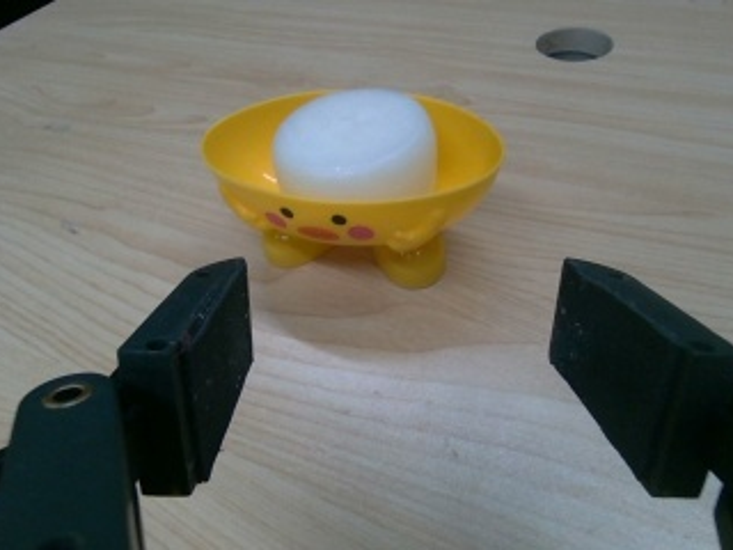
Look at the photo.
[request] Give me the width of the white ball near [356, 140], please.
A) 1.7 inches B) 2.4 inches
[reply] B) 2.4 inches
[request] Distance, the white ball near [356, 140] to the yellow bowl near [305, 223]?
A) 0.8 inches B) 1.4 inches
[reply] B) 1.4 inches
